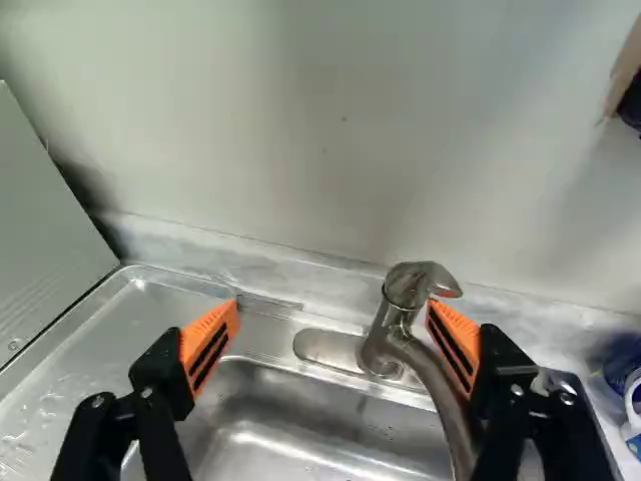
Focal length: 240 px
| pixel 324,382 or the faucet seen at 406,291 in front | The faucet seen at 406,291. |
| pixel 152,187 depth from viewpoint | 38.1 centimeters. |
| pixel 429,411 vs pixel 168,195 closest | Pixel 429,411. |
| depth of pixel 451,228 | 31.4 centimeters. |
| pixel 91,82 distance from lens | 29.0 centimeters. |
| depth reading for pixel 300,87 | 24.9 centimeters. |
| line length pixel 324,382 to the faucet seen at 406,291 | 19.0 centimeters. |
